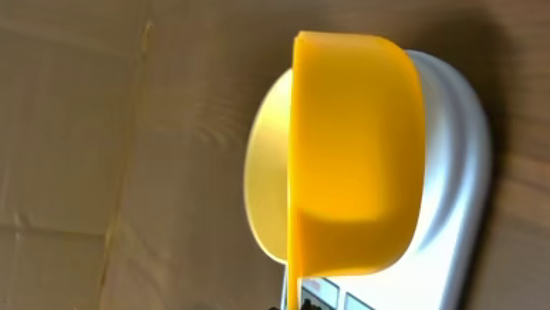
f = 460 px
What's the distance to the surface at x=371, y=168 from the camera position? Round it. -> 10 centimeters
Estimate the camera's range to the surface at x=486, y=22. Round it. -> 28 centimeters
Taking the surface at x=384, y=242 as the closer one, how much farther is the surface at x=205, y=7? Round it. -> 62 centimeters
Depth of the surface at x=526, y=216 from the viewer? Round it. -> 23 centimeters
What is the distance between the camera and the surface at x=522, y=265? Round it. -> 23 centimeters
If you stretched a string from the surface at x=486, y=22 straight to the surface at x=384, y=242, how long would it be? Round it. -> 23 centimeters
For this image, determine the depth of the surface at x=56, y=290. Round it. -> 97 centimeters
